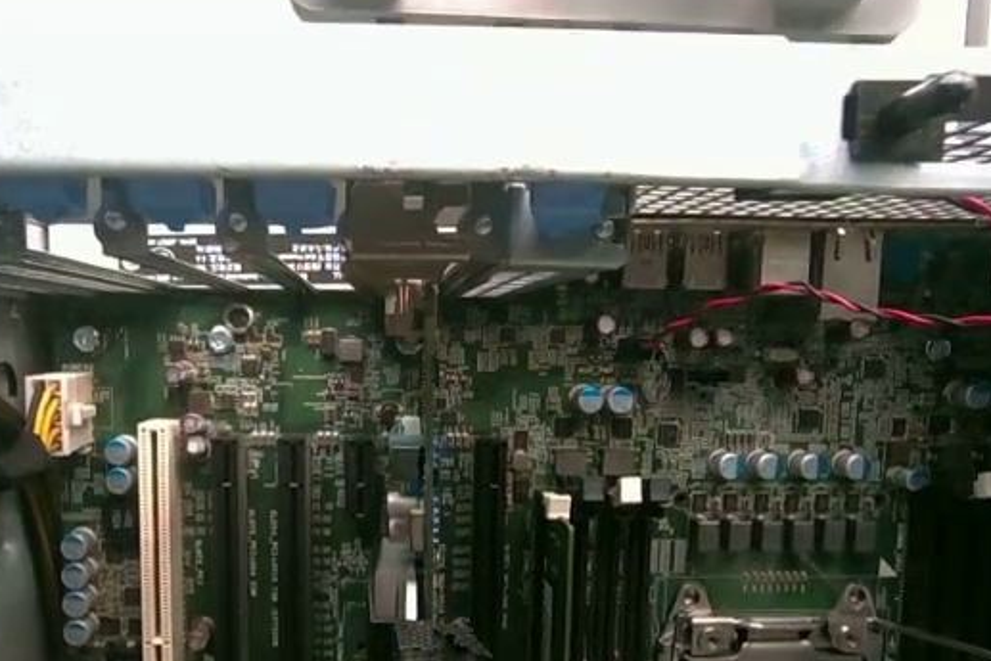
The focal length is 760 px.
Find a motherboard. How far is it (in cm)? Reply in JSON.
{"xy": [641, 474], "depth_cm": 24.1}
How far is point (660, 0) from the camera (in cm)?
24.5
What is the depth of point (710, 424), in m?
0.241
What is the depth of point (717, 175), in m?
0.086
